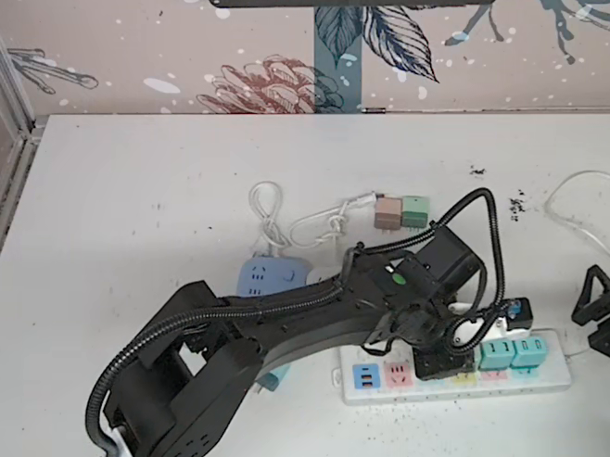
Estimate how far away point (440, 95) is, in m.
1.251
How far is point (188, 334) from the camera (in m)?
0.555
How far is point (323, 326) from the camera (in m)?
0.592
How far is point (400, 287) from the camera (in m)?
0.676
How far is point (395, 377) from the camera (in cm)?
88.9
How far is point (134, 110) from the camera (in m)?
1.271
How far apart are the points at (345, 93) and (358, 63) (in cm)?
6.7
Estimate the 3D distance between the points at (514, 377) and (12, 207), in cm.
83.2
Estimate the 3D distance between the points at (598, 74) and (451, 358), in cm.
68.4
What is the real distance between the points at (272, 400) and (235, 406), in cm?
40.6
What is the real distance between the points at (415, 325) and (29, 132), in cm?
88.1
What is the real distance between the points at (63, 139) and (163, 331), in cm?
85.4
